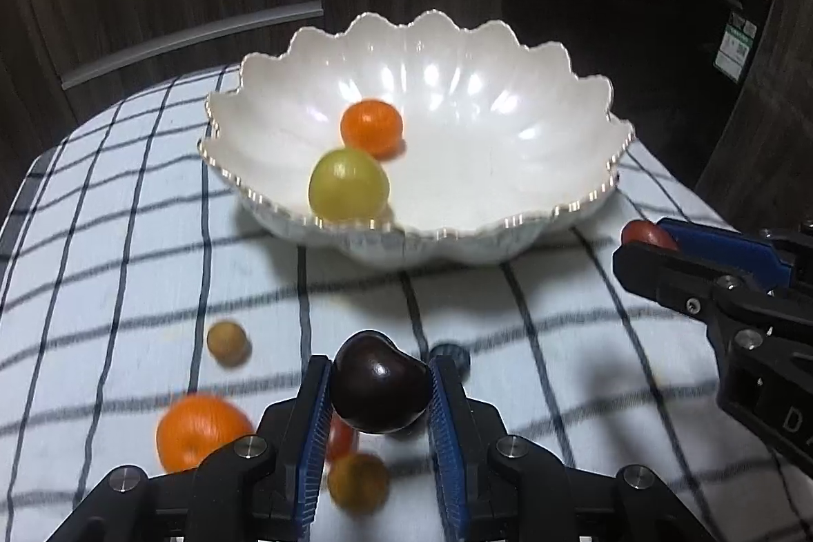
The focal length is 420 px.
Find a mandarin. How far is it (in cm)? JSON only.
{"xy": [372, 127], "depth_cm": 28.3}
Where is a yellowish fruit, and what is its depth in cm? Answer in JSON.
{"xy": [359, 482], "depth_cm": 15.3}
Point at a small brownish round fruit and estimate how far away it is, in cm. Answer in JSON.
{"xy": [228, 342], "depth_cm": 20.3}
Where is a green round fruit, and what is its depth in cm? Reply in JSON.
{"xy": [347, 190], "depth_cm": 22.9}
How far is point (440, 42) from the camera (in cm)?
35.0
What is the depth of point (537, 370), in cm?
20.2
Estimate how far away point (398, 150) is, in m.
0.309
